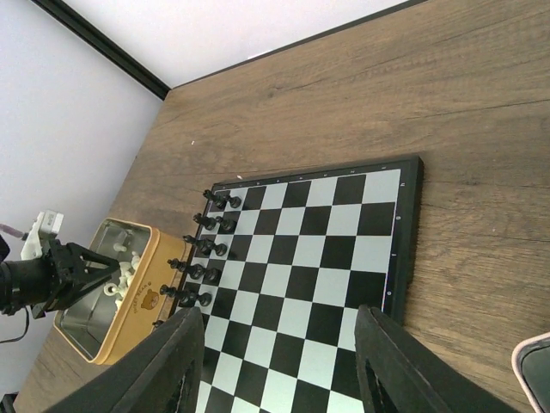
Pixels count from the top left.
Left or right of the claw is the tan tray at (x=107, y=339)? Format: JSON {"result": "left"}
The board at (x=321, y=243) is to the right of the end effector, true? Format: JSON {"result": true}
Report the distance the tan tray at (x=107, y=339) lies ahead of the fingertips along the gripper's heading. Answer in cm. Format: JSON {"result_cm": 22.2}
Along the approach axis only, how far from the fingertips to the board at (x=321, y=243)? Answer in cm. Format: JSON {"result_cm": 20.3}
